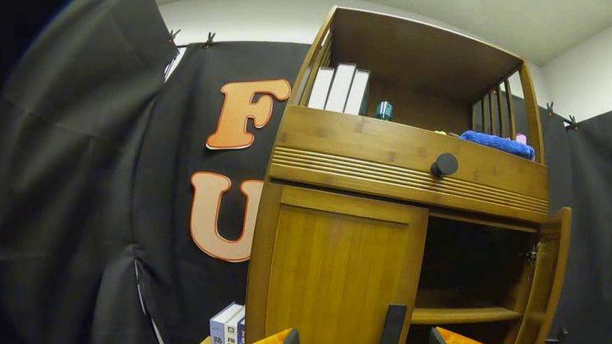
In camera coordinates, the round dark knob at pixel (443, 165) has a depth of 364 millimetres.
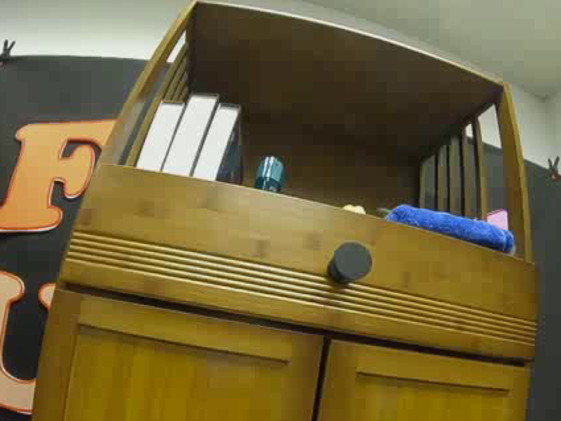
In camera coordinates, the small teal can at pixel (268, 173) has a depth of 756 millimetres.
